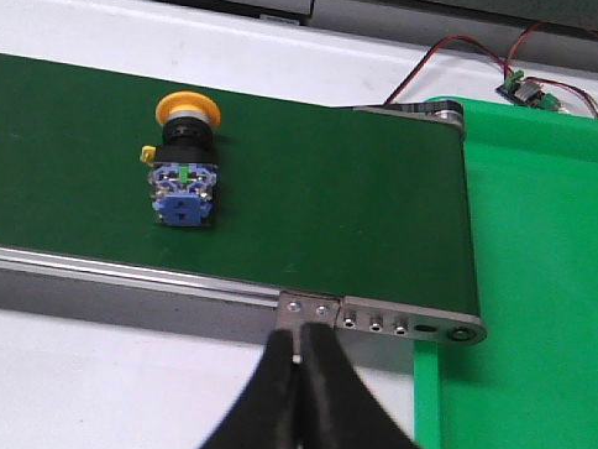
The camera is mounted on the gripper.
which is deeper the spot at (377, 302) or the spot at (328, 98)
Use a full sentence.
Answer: Checking the spot at (377, 302) against the spot at (328, 98), the farther from the camera turns out to be the spot at (328, 98).
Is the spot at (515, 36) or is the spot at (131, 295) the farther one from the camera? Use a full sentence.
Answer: Of the spot at (515, 36) and the spot at (131, 295), the one farther from the camera is the spot at (515, 36).
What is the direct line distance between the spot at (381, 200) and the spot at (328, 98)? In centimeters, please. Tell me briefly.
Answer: Straight-line distance, the spot at (381, 200) to the spot at (328, 98): 17.9cm.
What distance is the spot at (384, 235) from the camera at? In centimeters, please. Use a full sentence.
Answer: The spot at (384, 235) has a depth from the camera of 35.3cm.
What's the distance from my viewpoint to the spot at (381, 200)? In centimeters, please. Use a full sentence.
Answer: The range from the camera to the spot at (381, 200) is 36.8cm.
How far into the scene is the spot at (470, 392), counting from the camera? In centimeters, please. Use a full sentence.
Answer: The estimated depth of the spot at (470, 392) from the camera is 36.9cm.
